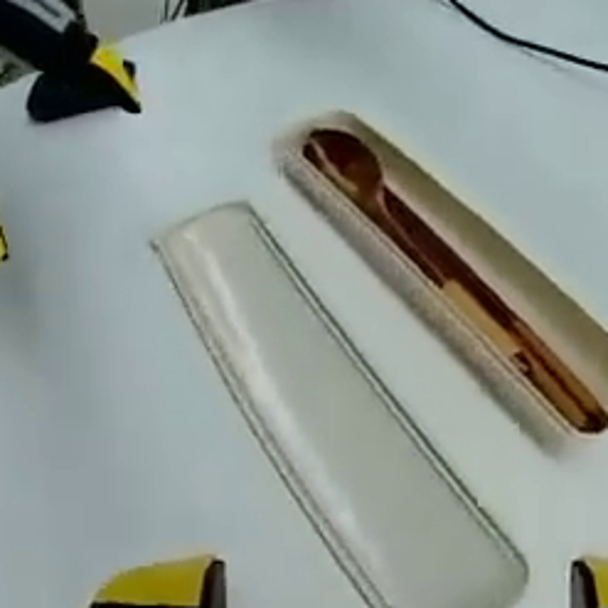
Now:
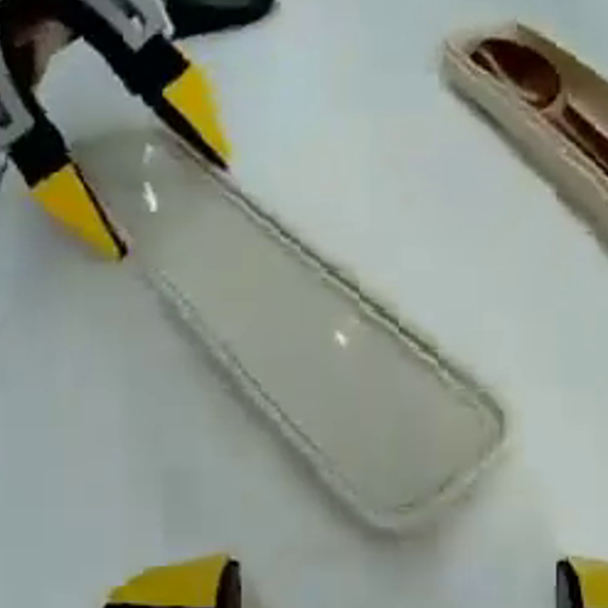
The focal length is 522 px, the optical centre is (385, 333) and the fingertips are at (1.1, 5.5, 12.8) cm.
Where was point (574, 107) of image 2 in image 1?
[392, 190]
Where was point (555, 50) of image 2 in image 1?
[375, 137]
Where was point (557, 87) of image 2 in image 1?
[377, 174]
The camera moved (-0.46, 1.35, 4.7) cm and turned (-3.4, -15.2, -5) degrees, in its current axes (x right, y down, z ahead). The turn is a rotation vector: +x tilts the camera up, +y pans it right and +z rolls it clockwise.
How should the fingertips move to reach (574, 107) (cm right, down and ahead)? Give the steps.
Same point in image 1: (392, 190)
Lens distortion: too large to triangulate
Estimated depth ≈ 20.9 cm
Right of the camera ≈ 8.6 cm
Down from the camera ≈ -10.2 cm
Offset = (right, down, depth) - fingertips = (8.6, -10.2, 20.9) - (1.1, 5.5, 12.8) = (7.5, -15.7, 8.1) cm
Would closing now pinch that exact spot? no
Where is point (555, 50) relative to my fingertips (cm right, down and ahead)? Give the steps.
Same point in image 1: (375, 137)
Lens distortion: too large to triangulate
Estimated depth ≈ 22.0 cm
Right of the camera ≈ 8.4 cm
Down from the camera ≈ -13.9 cm
Offset = (right, down, depth) - fingertips = (8.4, -13.9, 22.0) - (1.1, 5.5, 12.8) = (7.3, -19.4, 9.2) cm
Would closing now pinch that exact spot? no
